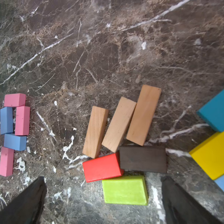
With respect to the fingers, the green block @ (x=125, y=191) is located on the right.
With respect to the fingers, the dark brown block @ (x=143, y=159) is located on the right.
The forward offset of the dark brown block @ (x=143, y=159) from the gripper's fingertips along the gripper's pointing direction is 6.0 cm.
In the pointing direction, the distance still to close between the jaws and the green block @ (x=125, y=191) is 4.7 cm.
